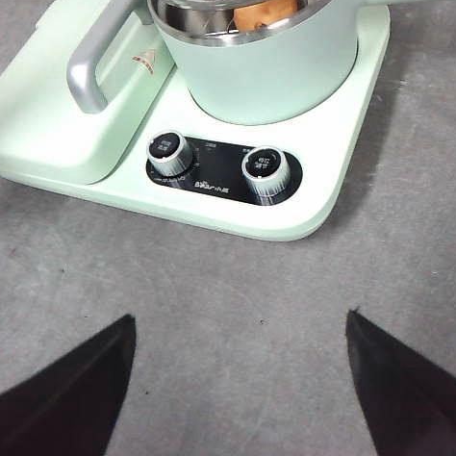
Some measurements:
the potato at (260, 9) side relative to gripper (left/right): Right
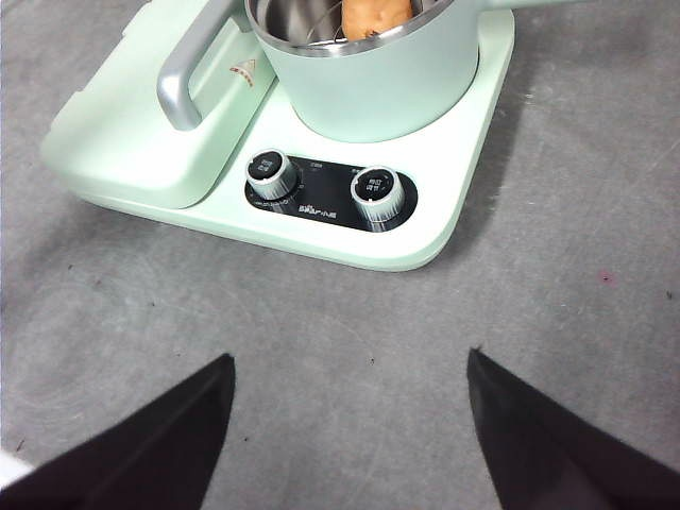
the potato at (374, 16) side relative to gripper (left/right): Right
